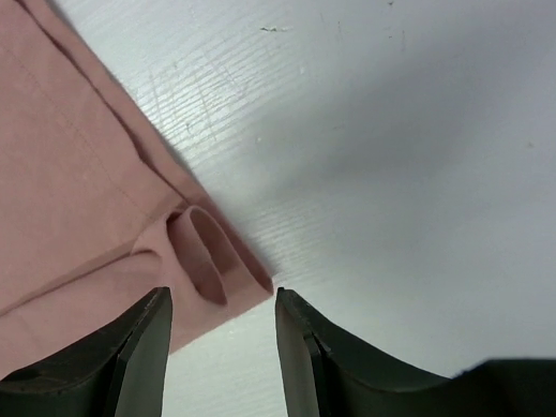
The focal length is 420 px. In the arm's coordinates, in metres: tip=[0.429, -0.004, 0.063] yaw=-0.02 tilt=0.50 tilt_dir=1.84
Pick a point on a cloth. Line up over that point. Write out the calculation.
Cloth: at (40, 207)
Spot straight below the gripper: (243, 235)
Error right in the picture ≈ -0.106 m
Error up in the picture ≈ 0.010 m
Picture right, in the arm's axes = (cos(yaw), sin(yaw)) = (cos(-0.02), sin(-0.02)) = (1.000, -0.020)
Picture up, in the arm's axes = (-sin(yaw), cos(yaw)) = (0.020, 1.000)
Move = error right × picture right + error up × picture up = -0.106 × (1.000, -0.020) + 0.010 × (0.020, 1.000) = (-0.106, 0.012) m
Goal = tip + move = (0.429, -0.004) + (-0.106, 0.012) = (0.323, 0.008) m
Length of the move = √((-0.106)² + 0.012²) = 0.107 m
Already lined up (within 0.02 m)? 0.107 ≥ 0.02, so no
